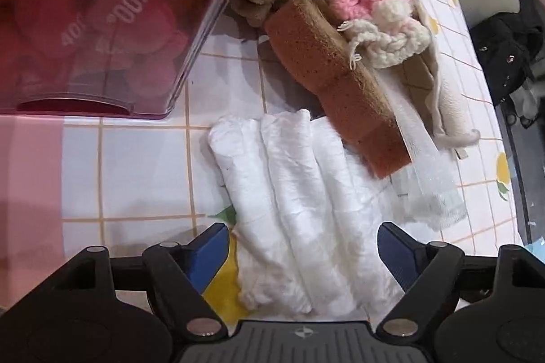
[INFO] gripper opening for the brown sponge at (307,45): 3.3 cm
[INFO] point-to-point distance the brown sponge at (307,45)–the white cloth at (310,207): 8.8 cm
